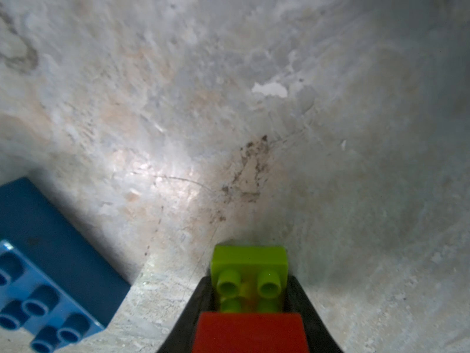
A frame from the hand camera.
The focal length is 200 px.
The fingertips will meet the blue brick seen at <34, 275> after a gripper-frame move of 0.08 m to the left, 0.03 m up and 0.01 m back.
